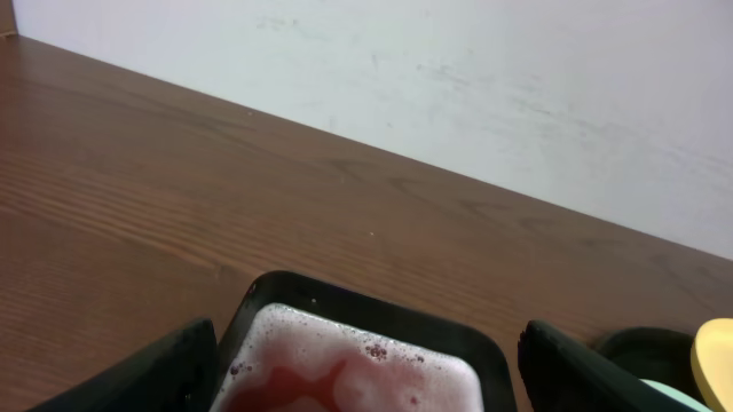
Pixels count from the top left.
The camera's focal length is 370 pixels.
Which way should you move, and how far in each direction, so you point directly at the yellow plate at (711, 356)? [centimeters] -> Right: 32.5 centimetres / down: 20.8 centimetres.
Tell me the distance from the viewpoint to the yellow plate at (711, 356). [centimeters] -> 34.8 centimetres.
